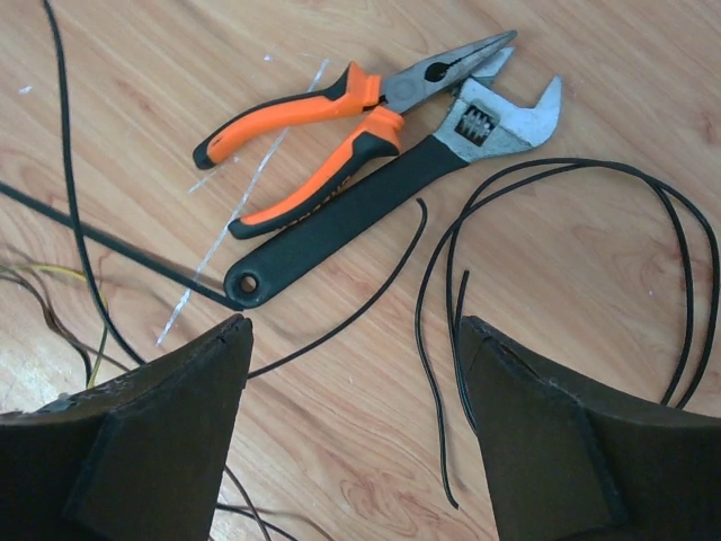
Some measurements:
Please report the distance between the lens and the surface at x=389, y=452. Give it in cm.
22.2
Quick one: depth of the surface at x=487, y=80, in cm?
21.0
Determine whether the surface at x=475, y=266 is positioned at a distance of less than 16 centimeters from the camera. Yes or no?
No
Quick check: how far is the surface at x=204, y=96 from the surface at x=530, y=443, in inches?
8.4
